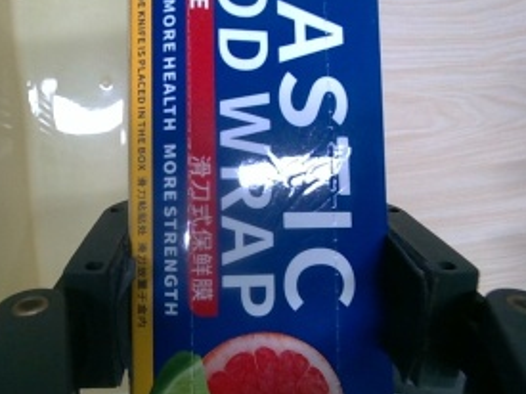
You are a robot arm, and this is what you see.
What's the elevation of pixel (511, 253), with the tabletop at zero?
Its height is 0 mm.
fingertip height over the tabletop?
I'd estimate 266 mm.
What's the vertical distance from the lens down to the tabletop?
The camera is at 375 mm.
